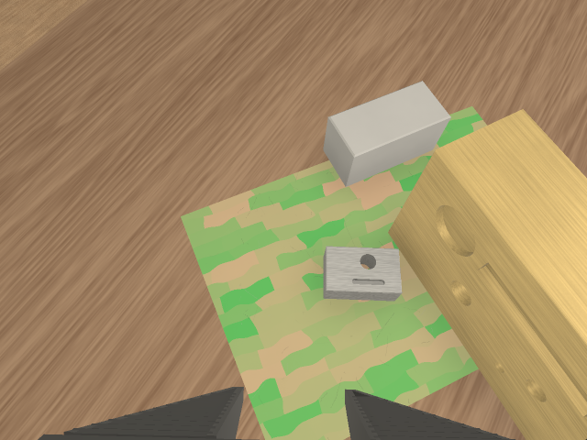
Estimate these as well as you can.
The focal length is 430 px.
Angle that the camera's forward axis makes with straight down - 25°
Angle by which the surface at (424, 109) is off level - 0°
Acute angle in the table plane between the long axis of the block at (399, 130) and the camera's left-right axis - 26°
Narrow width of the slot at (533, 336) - 2 cm
